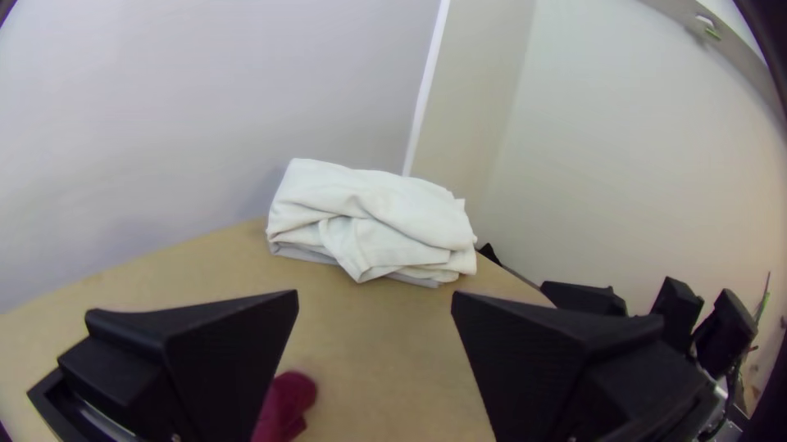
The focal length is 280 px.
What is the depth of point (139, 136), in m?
0.322
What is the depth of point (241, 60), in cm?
39.2
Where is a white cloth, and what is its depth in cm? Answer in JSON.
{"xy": [375, 221], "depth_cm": 38.7}
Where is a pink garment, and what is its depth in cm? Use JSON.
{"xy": [291, 398], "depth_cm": 21.4}
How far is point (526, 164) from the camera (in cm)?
141.8
